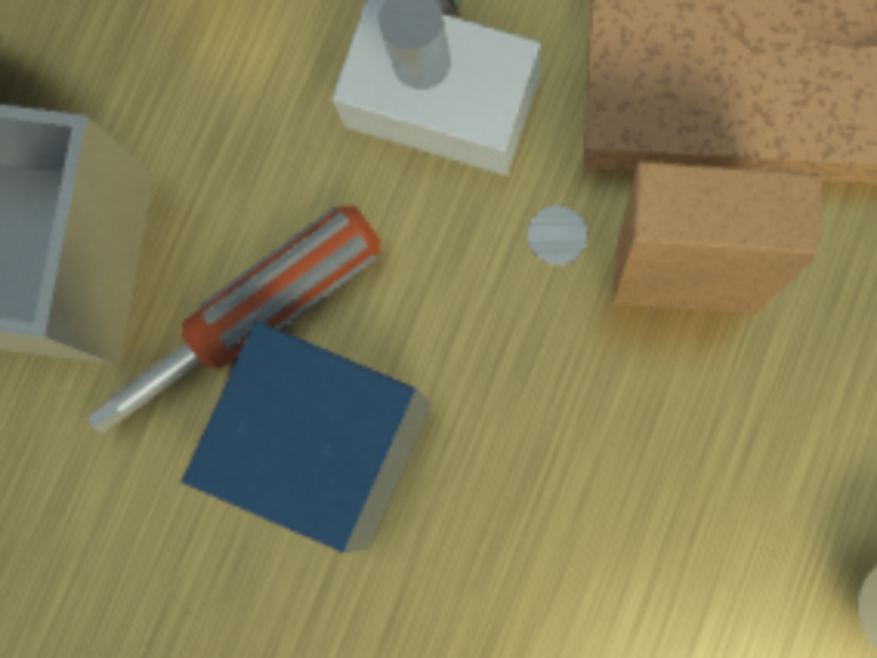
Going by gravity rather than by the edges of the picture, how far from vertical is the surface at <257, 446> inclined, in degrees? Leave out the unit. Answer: 90
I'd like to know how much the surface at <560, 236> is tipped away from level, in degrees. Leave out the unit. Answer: 0
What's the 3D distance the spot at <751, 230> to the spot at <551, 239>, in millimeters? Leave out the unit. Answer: 110
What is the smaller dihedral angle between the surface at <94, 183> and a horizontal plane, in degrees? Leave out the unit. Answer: 90
